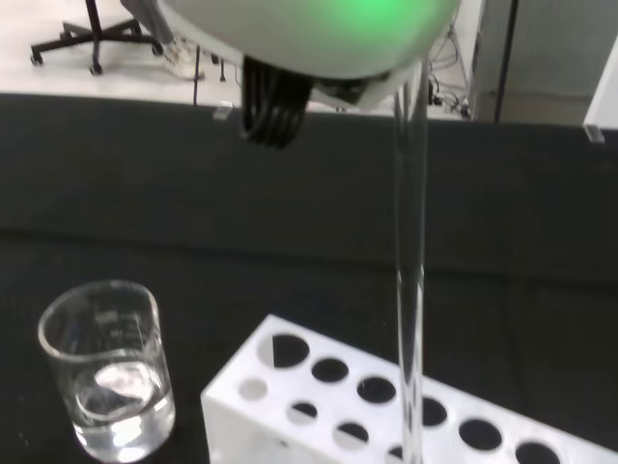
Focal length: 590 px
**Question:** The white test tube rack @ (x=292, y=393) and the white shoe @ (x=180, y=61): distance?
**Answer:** 2782 millimetres

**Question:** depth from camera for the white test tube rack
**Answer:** 318 millimetres

